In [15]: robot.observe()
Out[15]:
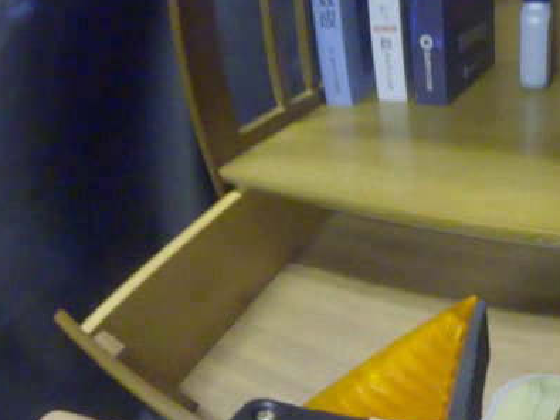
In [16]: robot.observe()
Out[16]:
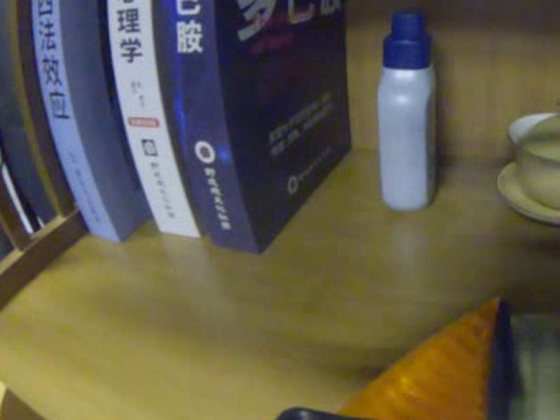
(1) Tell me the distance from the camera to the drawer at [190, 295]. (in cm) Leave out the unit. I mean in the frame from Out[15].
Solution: 39.4
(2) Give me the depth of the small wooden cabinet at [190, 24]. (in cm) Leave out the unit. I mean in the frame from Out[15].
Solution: 34.7
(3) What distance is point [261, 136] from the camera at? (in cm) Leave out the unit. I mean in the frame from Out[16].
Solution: 28.1
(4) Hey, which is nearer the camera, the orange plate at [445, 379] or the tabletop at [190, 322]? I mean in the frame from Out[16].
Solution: orange plate
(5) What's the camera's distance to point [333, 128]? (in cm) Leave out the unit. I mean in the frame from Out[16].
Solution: 37.4
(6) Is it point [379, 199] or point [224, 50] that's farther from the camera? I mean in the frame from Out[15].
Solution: point [224, 50]
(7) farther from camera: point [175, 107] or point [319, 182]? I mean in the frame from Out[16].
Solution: point [319, 182]
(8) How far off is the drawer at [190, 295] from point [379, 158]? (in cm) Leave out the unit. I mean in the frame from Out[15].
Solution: 21.5
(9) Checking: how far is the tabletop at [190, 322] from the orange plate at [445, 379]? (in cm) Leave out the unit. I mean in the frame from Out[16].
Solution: 18.3
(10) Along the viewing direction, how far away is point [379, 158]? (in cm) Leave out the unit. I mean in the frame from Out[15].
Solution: 38.2
